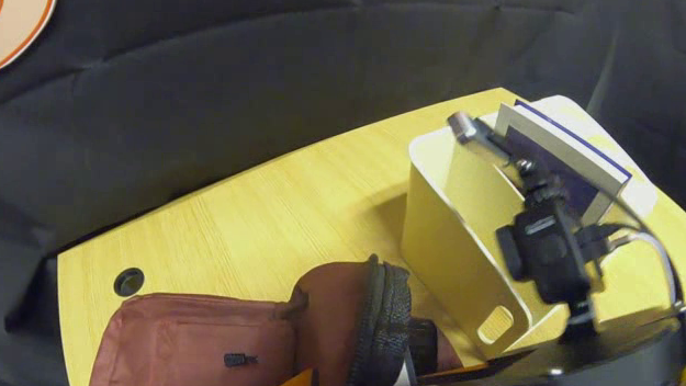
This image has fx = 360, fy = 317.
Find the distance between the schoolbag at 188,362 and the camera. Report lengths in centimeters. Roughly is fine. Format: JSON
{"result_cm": 28}

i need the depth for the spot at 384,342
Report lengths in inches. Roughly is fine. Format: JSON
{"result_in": 5}

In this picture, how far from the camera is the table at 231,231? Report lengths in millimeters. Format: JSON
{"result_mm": 510}

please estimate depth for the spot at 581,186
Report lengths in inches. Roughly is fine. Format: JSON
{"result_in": 12}

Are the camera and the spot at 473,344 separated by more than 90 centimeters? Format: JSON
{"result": false}

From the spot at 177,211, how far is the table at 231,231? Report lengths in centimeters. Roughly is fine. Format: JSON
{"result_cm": 12}

